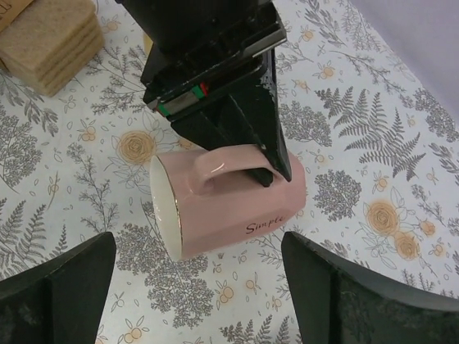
### What lateral offset do the fingertips have to make up to be aligned with the pink mug at [210, 206]? Roughly is fine.
Right: 1 centimeter

### Along the gripper's axis, how far is the pink mug at [210, 206] ahead of the jaws? Roughly is fine.
5 centimeters

